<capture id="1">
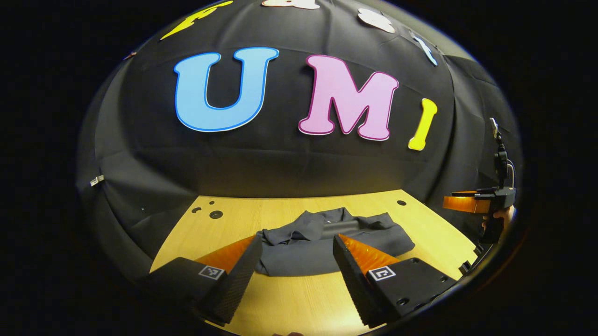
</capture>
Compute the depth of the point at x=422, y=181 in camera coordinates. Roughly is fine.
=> 0.67 m
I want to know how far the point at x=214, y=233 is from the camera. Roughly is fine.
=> 0.39 m
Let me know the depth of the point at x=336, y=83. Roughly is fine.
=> 0.37 m
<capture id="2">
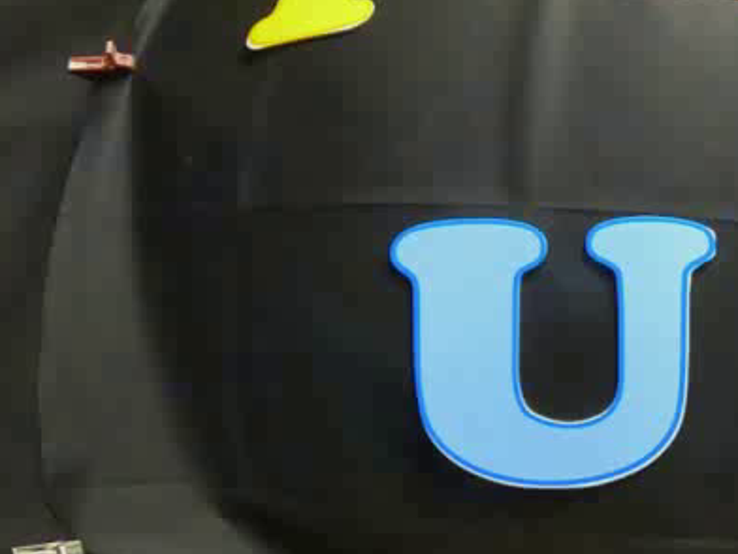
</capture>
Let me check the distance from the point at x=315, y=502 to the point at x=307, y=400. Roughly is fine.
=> 0.14 m
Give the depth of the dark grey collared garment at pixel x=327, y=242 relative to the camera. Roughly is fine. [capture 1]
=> 0.39 m
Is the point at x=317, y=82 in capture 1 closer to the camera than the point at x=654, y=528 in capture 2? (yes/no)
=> yes
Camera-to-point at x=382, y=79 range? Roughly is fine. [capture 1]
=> 0.38 m
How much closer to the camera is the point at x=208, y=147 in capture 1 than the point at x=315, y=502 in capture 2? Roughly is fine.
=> 0.27 m
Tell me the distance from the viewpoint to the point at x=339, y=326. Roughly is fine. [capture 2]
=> 0.67 m
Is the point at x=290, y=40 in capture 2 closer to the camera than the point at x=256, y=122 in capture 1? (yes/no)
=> no
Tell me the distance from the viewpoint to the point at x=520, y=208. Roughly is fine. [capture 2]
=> 0.61 m
